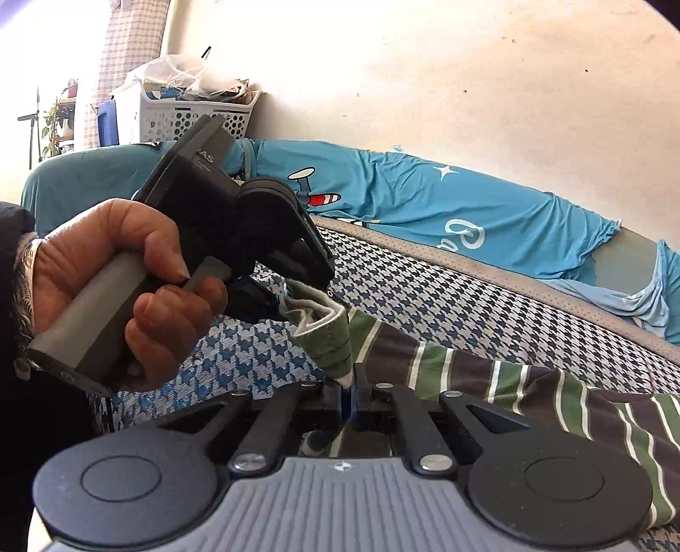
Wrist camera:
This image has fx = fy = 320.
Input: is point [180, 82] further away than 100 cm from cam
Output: no
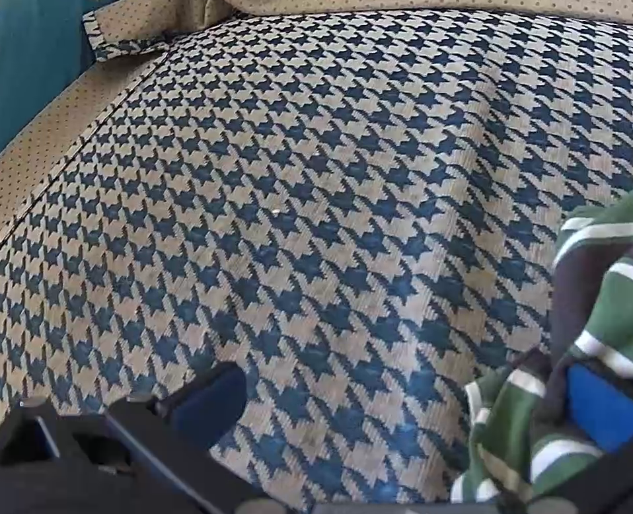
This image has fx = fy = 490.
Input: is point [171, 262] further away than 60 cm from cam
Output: no
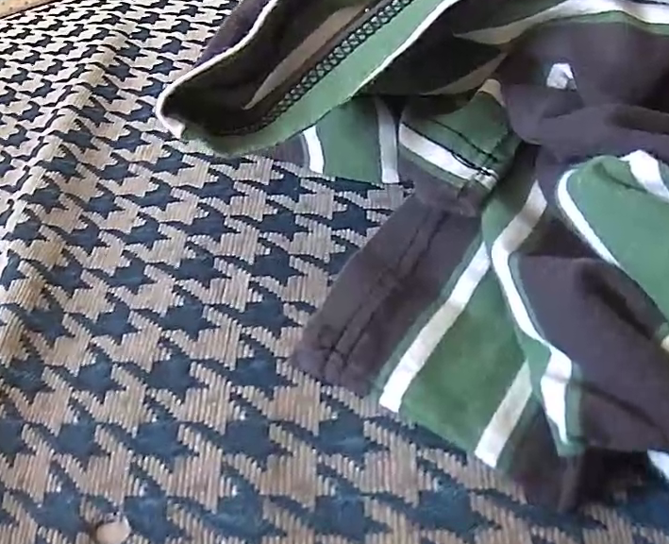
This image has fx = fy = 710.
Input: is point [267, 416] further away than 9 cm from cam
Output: yes
